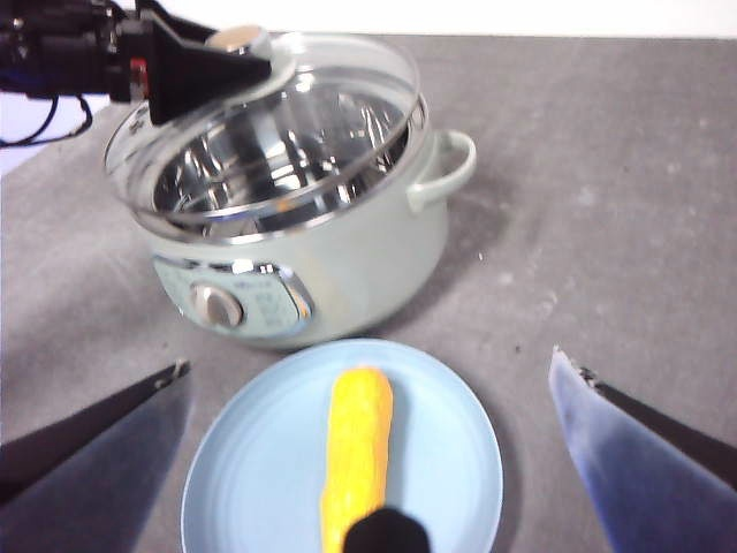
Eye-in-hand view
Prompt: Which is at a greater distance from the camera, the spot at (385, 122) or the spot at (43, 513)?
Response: spot at (385, 122)

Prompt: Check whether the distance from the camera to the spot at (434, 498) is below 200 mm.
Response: no

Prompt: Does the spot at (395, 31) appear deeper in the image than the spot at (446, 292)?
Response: yes

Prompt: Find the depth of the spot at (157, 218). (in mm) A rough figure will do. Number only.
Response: 369

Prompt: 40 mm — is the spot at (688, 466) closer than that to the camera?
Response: no

